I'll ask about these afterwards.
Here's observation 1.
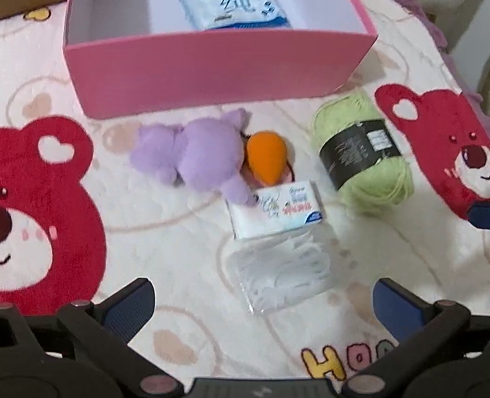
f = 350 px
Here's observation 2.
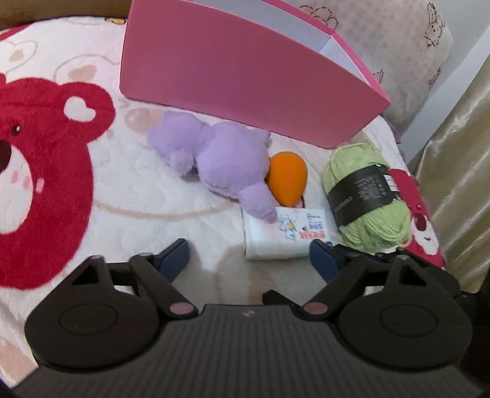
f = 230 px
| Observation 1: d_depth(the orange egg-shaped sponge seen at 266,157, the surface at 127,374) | 255 millimetres |
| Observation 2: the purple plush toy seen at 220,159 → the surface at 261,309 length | 121 millimetres |
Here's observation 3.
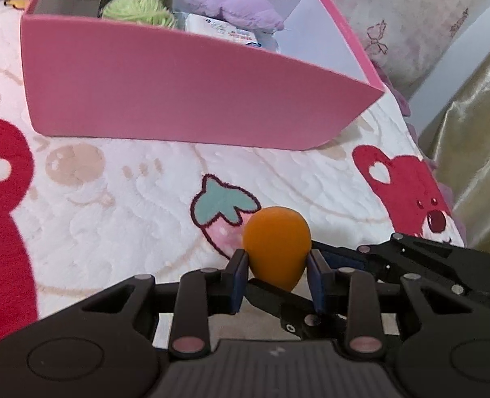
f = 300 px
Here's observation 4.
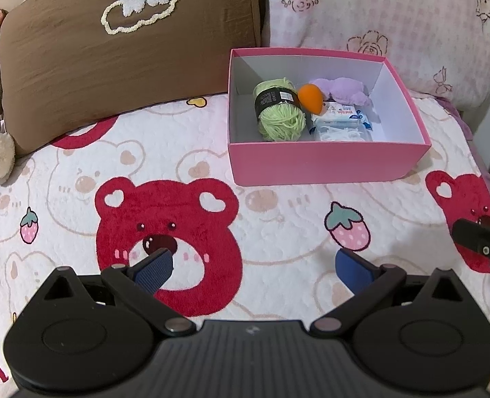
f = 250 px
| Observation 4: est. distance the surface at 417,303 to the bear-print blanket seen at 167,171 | 389 millimetres |
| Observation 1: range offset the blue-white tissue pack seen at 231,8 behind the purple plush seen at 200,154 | 82 millimetres |
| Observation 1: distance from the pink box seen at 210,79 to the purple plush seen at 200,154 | 71 millimetres |
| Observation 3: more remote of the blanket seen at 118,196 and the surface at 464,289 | the blanket seen at 118,196 |
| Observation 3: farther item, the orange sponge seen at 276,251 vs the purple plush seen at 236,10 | the purple plush |
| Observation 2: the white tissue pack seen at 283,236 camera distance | 171 millimetres |
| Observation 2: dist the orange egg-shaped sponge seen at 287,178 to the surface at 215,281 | 103 millimetres |
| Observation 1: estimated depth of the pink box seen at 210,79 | 306 millimetres |
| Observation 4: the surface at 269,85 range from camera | 372 millimetres |
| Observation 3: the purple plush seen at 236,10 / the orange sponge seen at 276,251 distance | 254 millimetres |
